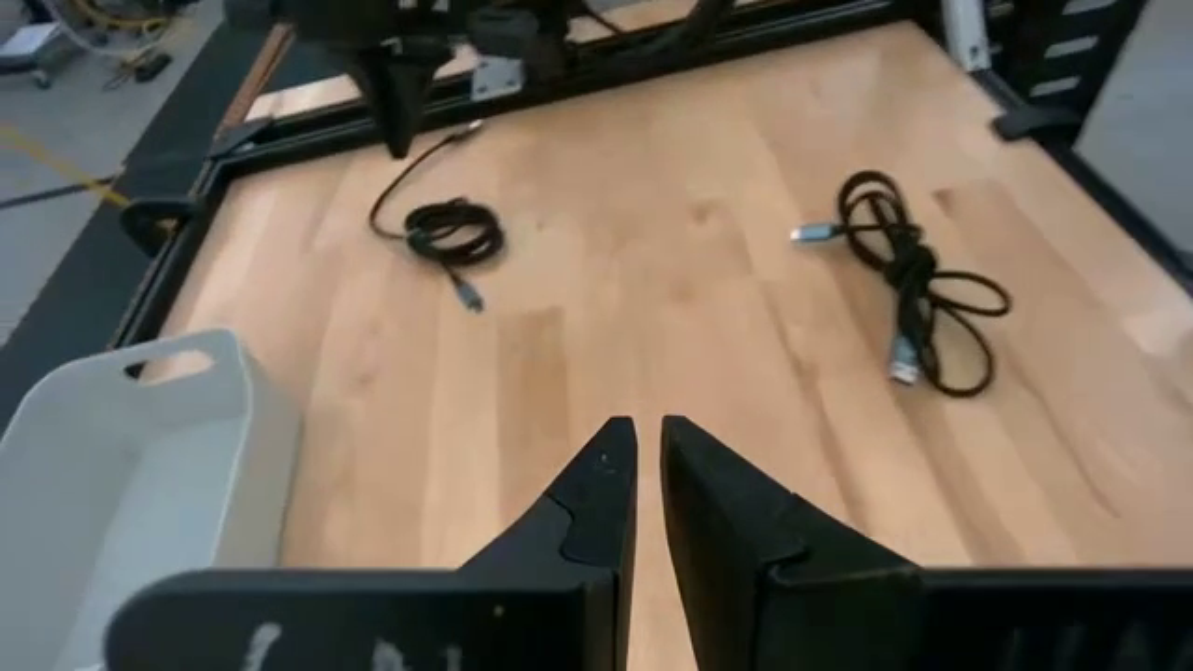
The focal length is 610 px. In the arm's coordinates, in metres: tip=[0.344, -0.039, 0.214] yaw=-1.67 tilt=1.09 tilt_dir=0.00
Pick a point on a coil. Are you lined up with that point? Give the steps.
Coil: at (453, 233)
Going straight down, the gripper lands: below the image
Error right in the image ≈ -0.175 m
Error up in the image ≈ 0.347 m
Image right, in the arm's axes = (cos(yaw), sin(yaw)) = (cos(-1.67), sin(-1.67)) = (-0.099, -0.995)
Image up, in the arm's axes = (-sin(yaw), cos(yaw)) = (0.995, -0.099)
Move = error right × image right + error up × image up = -0.175 × (-0.099, -0.995) + 0.347 × (0.995, -0.099) = (0.363, 0.140) m
Goal = tip + move = (0.344, -0.039) + (0.363, 0.140) = (0.707, 0.101) m
Length of the move = √(0.363² + 0.140²) = 0.389 m
Lined up (within 0.02 m)? 0.389 ≥ 0.02, so no
